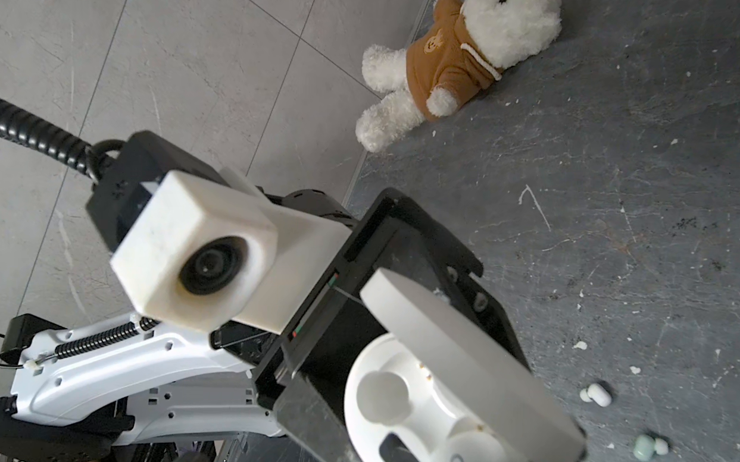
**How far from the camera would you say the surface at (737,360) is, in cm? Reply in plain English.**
The range from the camera to the surface at (737,360) is 33.1 cm.

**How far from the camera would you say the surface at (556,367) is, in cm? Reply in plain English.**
The range from the camera to the surface at (556,367) is 43.0 cm.

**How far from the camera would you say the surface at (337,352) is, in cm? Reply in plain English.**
The range from the camera to the surface at (337,352) is 14.9 cm.

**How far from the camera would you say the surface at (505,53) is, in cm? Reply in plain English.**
The range from the camera to the surface at (505,53) is 52.7 cm.

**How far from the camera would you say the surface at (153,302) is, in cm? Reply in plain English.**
The range from the camera to the surface at (153,302) is 9.7 cm.

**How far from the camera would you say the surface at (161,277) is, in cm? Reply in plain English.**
The range from the camera to the surface at (161,277) is 9.6 cm.

